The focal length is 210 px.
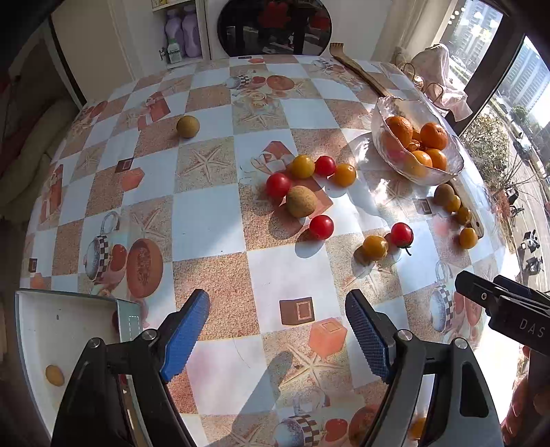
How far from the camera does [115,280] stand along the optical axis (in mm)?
151

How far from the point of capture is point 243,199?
18.5 cm

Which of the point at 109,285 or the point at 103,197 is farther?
the point at 103,197

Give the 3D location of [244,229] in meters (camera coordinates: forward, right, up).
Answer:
(0.175, -0.027, 0.005)

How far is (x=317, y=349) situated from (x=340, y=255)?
0.258 ft

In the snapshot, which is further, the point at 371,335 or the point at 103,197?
the point at 103,197

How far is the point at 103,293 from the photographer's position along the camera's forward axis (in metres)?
0.145

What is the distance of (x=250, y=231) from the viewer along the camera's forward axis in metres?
0.175

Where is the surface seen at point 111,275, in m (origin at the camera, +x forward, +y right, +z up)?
(0.152, -0.155, -0.038)

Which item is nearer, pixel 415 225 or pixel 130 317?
pixel 130 317

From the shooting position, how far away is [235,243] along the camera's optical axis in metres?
0.171

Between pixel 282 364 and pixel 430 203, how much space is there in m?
0.227

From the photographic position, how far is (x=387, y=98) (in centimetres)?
19.3

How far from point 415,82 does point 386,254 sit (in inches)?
32.61

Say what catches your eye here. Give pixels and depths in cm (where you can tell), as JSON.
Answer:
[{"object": "lone brown fruit", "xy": [187, 127], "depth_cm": 19.5}, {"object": "glass bowl", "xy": [384, 144]}, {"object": "white square tray", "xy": [37, 330]}]

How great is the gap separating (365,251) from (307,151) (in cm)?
11.7

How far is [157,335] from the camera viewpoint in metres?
0.070

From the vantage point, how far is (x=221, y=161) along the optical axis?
0.656 feet
